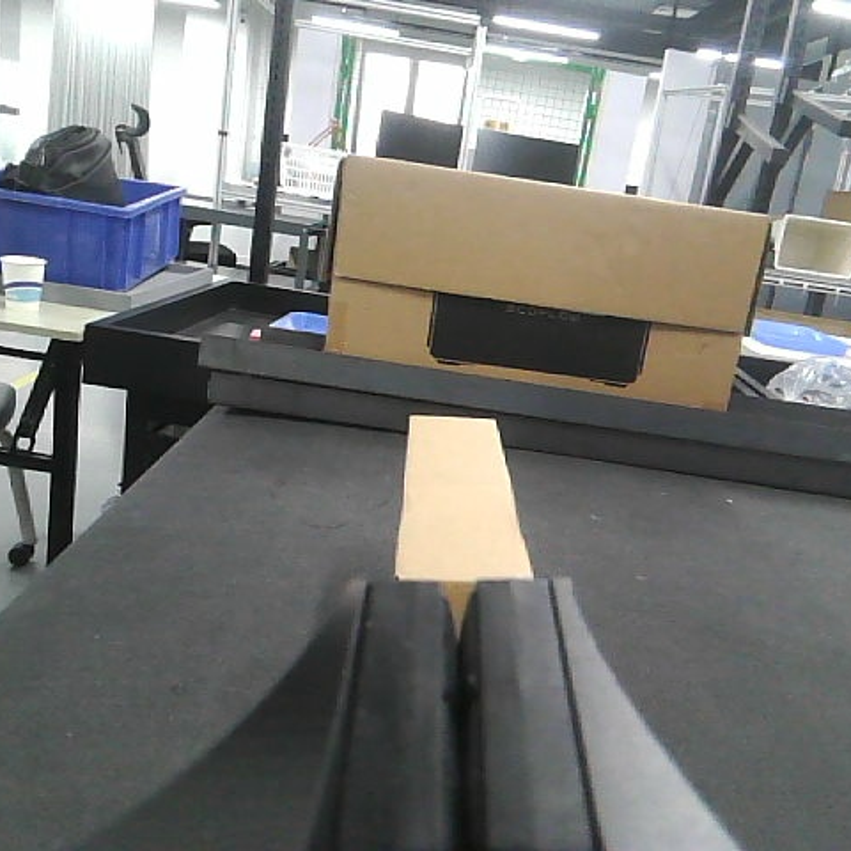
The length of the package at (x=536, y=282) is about 0.460m.
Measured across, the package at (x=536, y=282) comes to 0.216m.
